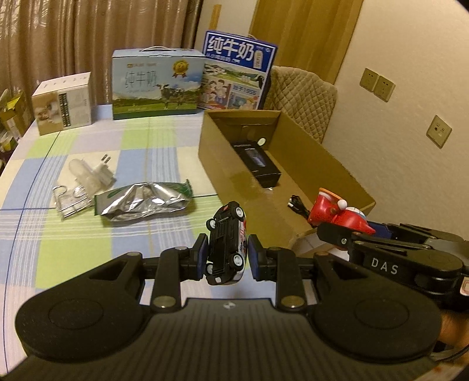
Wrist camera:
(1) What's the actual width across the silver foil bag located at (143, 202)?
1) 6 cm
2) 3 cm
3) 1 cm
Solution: 1)
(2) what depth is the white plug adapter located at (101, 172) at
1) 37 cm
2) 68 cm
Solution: 1)
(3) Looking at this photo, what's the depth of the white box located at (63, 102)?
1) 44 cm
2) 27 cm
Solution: 1)
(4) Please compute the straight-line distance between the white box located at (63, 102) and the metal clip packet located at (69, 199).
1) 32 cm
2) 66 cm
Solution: 1)
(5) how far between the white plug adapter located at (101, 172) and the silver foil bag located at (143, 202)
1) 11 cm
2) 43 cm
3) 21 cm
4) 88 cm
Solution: 1)
